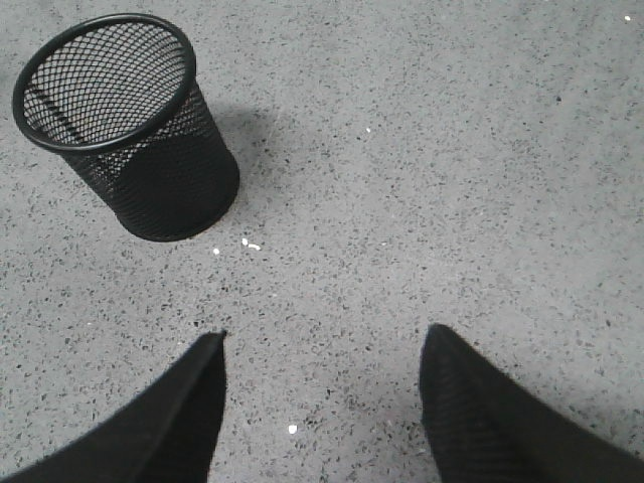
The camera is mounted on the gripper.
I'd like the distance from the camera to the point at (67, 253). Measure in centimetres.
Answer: 30.5 centimetres
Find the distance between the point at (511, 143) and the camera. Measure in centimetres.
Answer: 31.2 centimetres
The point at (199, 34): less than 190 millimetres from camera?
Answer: no
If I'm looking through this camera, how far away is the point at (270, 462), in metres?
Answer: 0.238 metres
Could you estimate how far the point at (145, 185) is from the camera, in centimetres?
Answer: 25.3 centimetres
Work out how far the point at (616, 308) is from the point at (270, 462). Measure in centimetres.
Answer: 19.2 centimetres
